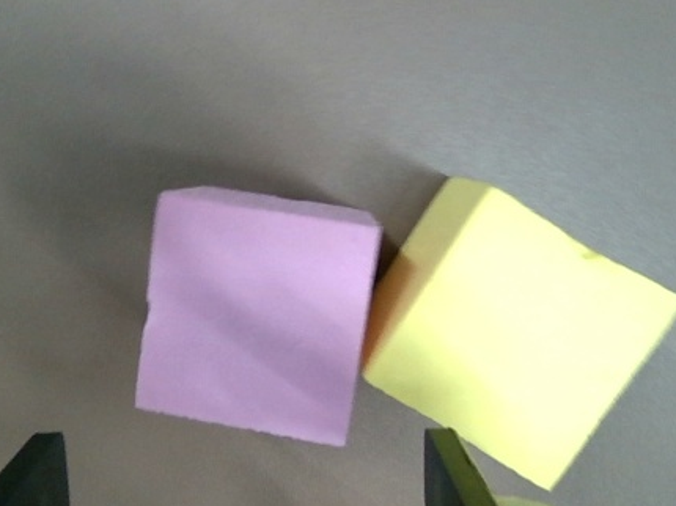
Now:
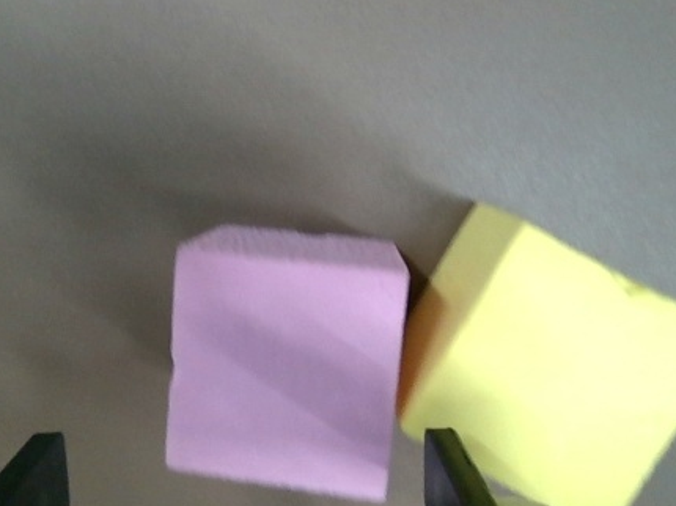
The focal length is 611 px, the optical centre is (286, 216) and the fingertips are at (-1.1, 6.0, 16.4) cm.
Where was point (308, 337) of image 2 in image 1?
[281, 283]
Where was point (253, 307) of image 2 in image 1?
[229, 253]
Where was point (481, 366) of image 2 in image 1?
[442, 325]
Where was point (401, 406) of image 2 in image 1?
[366, 357]
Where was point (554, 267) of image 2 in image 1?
[517, 229]
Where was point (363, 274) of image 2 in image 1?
[337, 227]
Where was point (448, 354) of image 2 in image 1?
[413, 308]
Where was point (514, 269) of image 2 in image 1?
[479, 229]
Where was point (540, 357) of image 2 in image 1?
[498, 316]
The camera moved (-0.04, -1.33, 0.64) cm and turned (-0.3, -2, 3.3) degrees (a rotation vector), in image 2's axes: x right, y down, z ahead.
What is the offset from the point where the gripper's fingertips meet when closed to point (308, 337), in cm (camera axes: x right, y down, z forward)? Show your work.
In image 1: (281, 283)
Lens distortion: small
With the camera's turn undone = (281, 283) rotated by (0.3, 2, -3.3) degrees = (306, 279)
Shift in y = 279 - 337 = -58 px
Pixels from centre = 279 - 216 = 63 px
Depth = (focal length × move down - pixels from centre × move ahead) / shift = (611 × (-1.33) - 63 × 0.64) / (-58) = (-812.63 - 40.32) / (-58) = -852.95 / (-58) = 14.7 cm
Right of the camera = (x - centre x) × depth / focal length = (308 - 286) × 14.7 / 611 = 0.5 cm
Down from the camera = (y - centre y) × depth / focal length = (337 - 216) × 14.7 / 611 = 2.9 cm
Offset = (right, down, depth) - fingertips = (0.5, 2.9, 14.7) - (-1.1, 6.0, 16.4) = (1.6, -3.1, -1.7) cm
Between the fingers? no
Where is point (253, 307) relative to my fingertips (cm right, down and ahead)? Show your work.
In image 1: (229, 253)
Lens distortion: small
With the camera's turn undone = (229, 253) rotated by (0.3, 2, -3.3) degrees = (253, 252)
Shift in y = 252 - 307 = -55 px
Pixels from centre = 252 - 216 = 36 px
Depth = (focal length × move down - pixels from centre × move ahead) / shift = (611 × (-1.33) - 36 × 0.64) / (-55) = (-812.63 - 23.04) / (-55) = -835.67 / (-55) = 15.2 cm
Right of the camera = (x - centre x) × depth / focal length = (253 - 286) × 15.2 / 611 = -0.8 cm
Down from the camera = (y - centre y) × depth / focal length = (307 - 216) × 15.2 / 611 = 2.3 cm
Offset = (right, down, depth) - fingertips = (-0.8, 2.3, 15.2) - (-1.1, 6.0, 16.4) = (0.3, -3.7, -1.2) cm
Between the fingers? no
